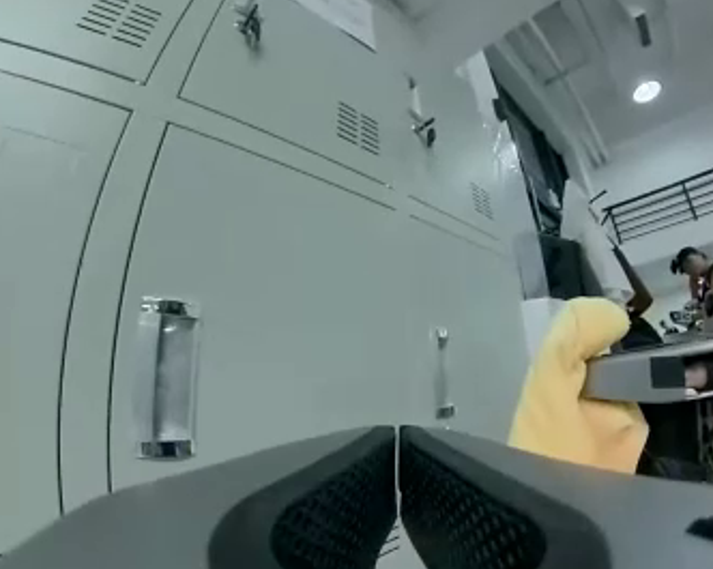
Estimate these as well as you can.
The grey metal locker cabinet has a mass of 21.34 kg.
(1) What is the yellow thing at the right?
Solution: A draped yellow cloth
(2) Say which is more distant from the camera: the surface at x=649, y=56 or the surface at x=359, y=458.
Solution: the surface at x=649, y=56
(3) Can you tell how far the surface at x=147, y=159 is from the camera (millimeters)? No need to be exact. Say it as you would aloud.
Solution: two hundred twenty-two millimetres
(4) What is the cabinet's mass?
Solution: The cabinet's mass is 21.34 kg.
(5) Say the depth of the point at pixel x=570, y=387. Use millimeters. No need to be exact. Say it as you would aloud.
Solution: one hundred seventy-one millimetres
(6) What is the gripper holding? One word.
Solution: Nothing
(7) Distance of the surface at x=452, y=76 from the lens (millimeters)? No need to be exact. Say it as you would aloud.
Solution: six hundred forty-nine millimetres
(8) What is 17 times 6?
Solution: 17 times 6 is 102.
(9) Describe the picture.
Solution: A gripper with black textured fingers faces a wall of pale grey metal lockers, with a yellow cloth and people at the right.
